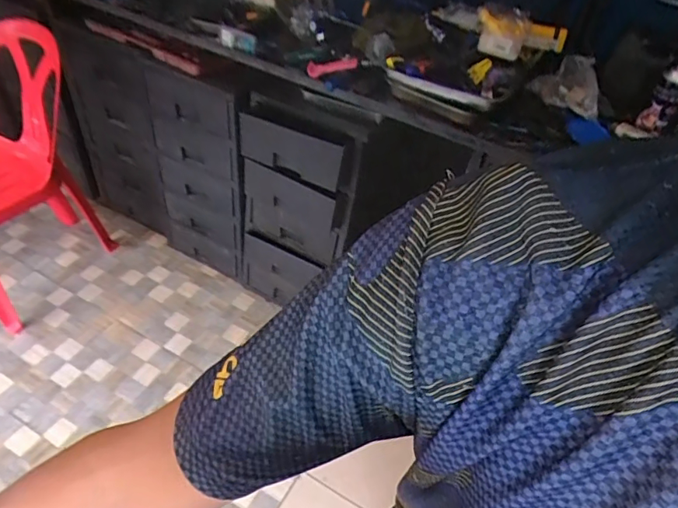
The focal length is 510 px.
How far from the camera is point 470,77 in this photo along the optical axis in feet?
3.608

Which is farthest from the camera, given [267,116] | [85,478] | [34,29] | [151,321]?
[151,321]

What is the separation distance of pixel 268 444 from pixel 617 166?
208 millimetres

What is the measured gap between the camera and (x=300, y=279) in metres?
1.719

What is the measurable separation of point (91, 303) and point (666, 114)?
68.96 inches

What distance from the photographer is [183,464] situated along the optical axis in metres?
0.278

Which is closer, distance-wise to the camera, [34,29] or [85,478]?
[85,478]

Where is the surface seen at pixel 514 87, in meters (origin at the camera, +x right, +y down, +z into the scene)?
(0.380, -0.362, 1.106)

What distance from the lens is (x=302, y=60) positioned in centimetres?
124.6

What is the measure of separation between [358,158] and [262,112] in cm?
26.7

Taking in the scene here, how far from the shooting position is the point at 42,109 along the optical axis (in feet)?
5.134

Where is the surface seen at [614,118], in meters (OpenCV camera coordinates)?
(0.634, -0.312, 1.173)

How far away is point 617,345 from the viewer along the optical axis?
0.187 meters

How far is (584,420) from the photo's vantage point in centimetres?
19.6

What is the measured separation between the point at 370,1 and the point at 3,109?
4.946 ft

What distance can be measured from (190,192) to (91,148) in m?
0.537

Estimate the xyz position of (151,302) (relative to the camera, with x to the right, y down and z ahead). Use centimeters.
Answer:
(-64.9, 16.8, 176.2)

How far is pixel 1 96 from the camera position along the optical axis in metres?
1.864

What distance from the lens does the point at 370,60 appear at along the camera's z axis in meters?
1.209

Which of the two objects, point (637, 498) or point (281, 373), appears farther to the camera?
point (281, 373)

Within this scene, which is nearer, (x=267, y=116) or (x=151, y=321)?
(x=267, y=116)

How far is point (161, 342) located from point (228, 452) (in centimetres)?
147.8

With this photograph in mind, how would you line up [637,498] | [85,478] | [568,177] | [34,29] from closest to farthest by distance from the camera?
[637,498], [568,177], [85,478], [34,29]
